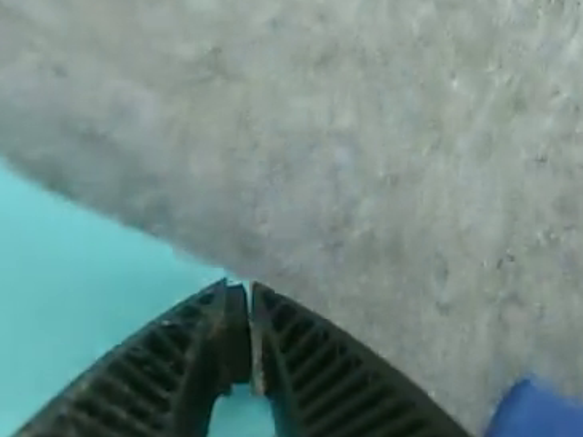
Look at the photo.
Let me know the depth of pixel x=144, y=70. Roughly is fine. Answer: approximately 6 in
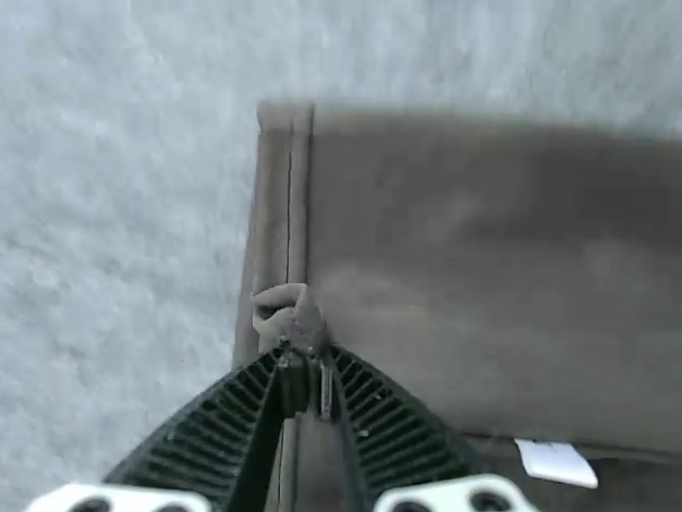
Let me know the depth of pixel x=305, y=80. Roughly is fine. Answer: approximately 7 in
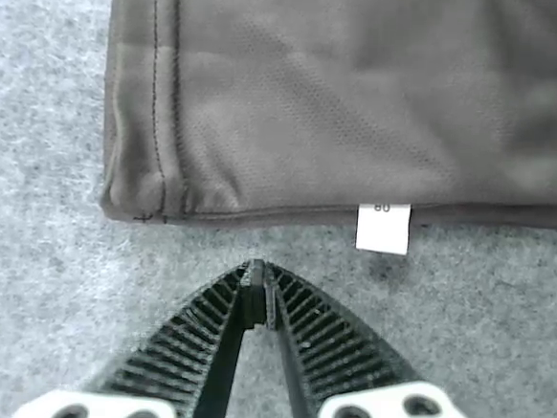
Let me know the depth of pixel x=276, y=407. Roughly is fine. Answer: approximately 5 in
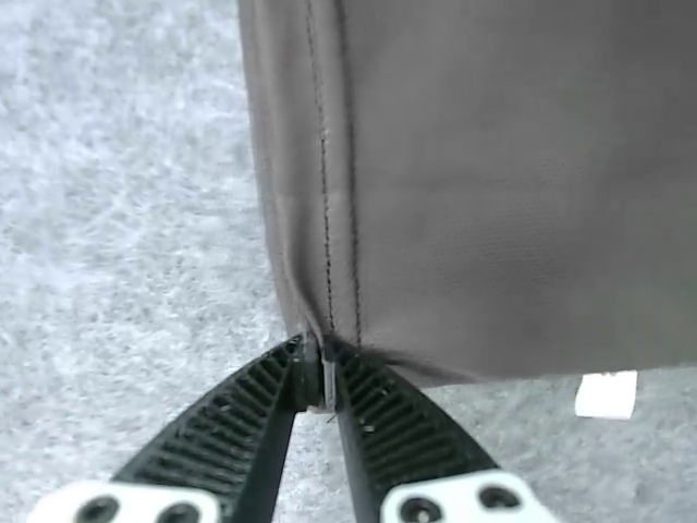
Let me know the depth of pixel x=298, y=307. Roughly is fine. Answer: approximately 5 in
